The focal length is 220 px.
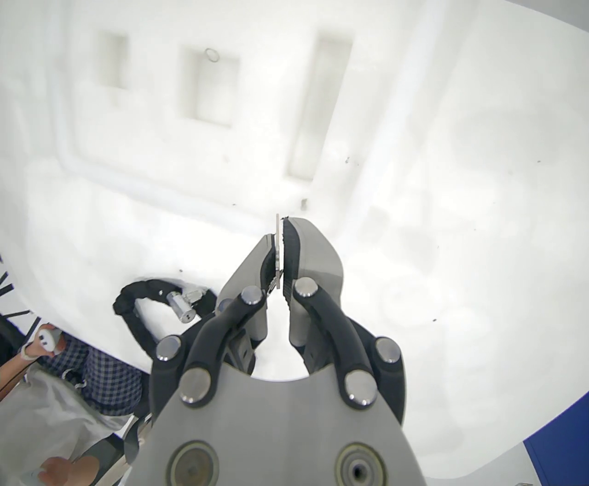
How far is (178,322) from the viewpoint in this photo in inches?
13.18

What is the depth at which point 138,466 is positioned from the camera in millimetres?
44

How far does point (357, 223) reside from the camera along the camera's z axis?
172 millimetres

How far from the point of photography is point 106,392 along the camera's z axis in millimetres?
633

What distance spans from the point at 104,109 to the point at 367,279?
303mm

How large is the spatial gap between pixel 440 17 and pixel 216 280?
1.006 ft

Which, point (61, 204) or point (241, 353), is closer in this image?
point (241, 353)

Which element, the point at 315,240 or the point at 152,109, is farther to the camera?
the point at 152,109

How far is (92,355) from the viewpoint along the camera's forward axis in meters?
0.608

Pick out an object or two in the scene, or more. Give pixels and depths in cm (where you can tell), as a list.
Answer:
- silver cylinder (181, 309): 25.6 cm
- key (278, 220)

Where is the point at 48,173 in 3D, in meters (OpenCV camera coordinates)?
(-0.327, -0.083, 0.279)

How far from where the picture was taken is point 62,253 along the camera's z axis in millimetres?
340

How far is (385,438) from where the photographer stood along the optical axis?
5.0 cm

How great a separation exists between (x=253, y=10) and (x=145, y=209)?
230 mm

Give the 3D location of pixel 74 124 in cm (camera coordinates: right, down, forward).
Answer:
(-21.0, -10.8, 20.2)

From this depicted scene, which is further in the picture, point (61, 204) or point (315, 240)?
point (61, 204)

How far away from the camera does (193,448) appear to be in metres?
0.047

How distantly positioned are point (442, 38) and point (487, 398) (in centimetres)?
39.6
